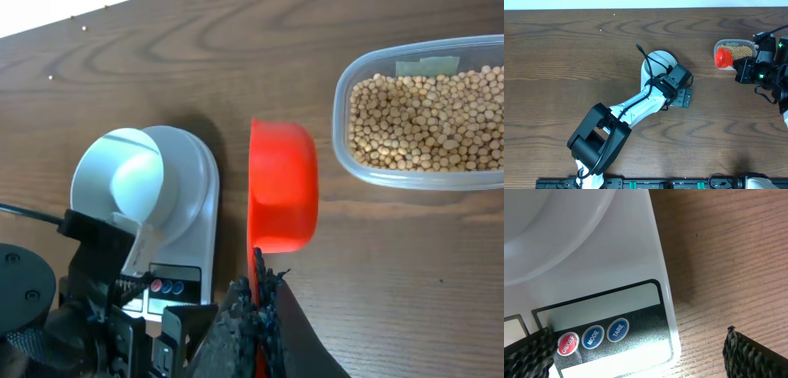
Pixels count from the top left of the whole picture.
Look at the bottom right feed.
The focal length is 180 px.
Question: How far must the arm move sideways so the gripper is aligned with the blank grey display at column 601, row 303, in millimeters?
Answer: Relative to the jaws, the side-to-side position of the blank grey display at column 601, row 303 is 20 mm to the left.

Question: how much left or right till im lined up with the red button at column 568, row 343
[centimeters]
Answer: The side-to-side move that centers the gripper on the red button at column 568, row 343 is 3.9 cm to the left.

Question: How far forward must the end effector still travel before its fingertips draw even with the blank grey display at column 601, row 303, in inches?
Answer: The gripper's remaining advance to be level with the blank grey display at column 601, row 303 is 0.4 in.

